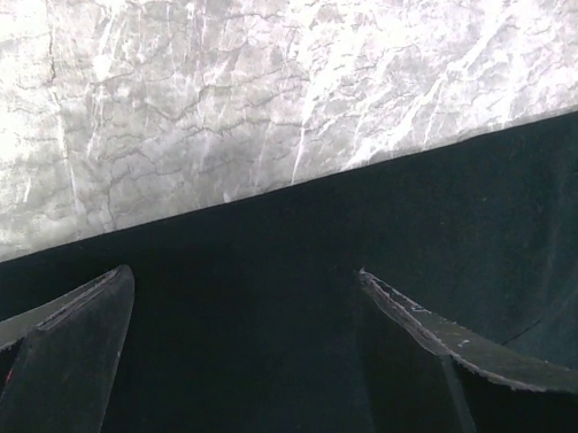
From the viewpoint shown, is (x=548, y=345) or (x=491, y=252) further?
(x=548, y=345)

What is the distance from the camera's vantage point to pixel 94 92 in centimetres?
14.0

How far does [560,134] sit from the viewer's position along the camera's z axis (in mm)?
248

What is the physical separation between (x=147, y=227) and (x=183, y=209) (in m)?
0.014

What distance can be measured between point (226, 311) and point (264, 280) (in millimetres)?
19

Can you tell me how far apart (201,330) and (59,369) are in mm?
71

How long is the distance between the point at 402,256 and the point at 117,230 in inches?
4.92

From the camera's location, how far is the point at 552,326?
26.3 centimetres

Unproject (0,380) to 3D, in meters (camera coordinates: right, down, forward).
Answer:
(-0.050, 0.028, 0.073)

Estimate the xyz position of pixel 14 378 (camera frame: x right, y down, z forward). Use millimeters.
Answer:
(-50, 29, 77)

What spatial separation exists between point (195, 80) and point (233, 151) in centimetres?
2.8

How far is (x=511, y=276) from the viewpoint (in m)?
0.242

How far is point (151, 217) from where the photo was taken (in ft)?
0.499

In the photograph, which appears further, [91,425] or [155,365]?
[155,365]

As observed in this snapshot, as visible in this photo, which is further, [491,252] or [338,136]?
[491,252]

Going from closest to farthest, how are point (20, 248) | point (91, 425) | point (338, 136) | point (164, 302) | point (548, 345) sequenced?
point (91, 425) < point (20, 248) < point (164, 302) < point (338, 136) < point (548, 345)

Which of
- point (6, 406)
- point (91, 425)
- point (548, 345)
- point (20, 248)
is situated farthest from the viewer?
point (548, 345)

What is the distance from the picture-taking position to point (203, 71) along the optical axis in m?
0.157

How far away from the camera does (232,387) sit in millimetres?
170

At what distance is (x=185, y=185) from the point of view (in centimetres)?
15.7

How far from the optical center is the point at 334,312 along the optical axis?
0.191 m

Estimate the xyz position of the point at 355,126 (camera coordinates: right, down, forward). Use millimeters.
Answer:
(27, -37, 188)

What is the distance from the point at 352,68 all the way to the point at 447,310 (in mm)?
125
